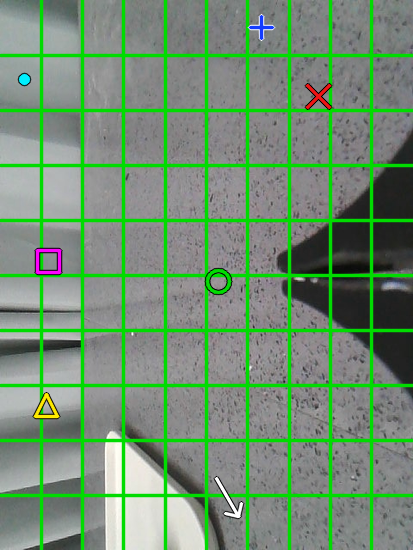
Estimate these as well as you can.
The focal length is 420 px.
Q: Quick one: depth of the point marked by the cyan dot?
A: Its depth is about 577 mm.
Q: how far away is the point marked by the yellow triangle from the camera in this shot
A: Roughly 588 mm.
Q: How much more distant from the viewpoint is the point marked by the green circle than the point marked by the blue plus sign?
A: 43 mm, approximately.
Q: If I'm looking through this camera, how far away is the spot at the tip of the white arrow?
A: Roughly 269 mm.
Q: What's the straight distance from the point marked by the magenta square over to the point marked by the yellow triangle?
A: The distance is about 198 mm.
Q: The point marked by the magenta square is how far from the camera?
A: Its depth is about 592 mm.
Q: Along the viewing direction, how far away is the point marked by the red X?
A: 205 mm, roughly.
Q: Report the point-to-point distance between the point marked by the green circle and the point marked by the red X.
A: ~128 mm
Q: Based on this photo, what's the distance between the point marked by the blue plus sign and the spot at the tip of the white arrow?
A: Around 294 mm, point to point.
